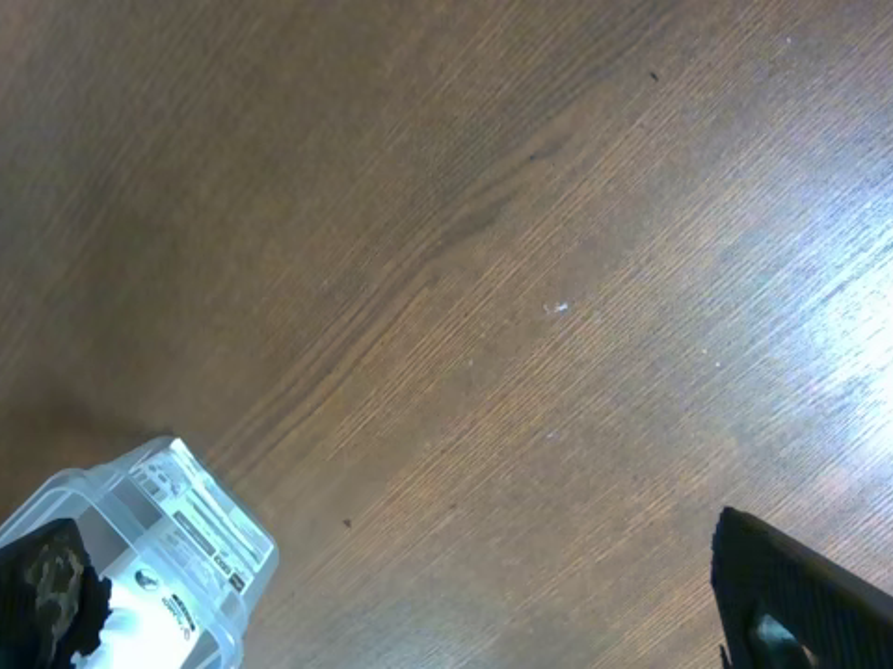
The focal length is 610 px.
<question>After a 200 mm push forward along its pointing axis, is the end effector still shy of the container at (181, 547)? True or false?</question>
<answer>false</answer>
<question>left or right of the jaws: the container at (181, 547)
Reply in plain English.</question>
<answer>In this image, the container at (181, 547) sits on the gripper's left.</answer>
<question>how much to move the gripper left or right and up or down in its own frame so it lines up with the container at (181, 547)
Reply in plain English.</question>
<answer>In the gripper frame, pointing the fingers straight at the container at (181, 547) calls for a shift of 103 mm to the left and 163 mm down.</answer>
